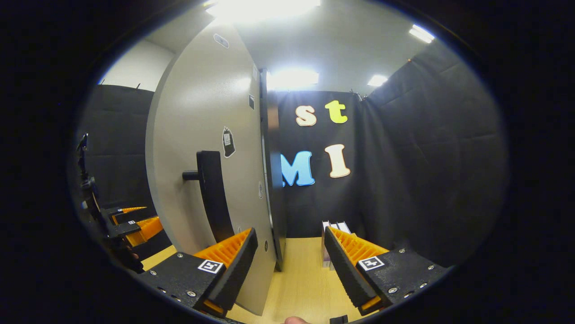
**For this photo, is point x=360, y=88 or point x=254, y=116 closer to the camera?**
Point x=254, y=116.

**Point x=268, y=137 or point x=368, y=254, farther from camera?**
Point x=268, y=137.

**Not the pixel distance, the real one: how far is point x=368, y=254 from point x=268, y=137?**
407 mm.

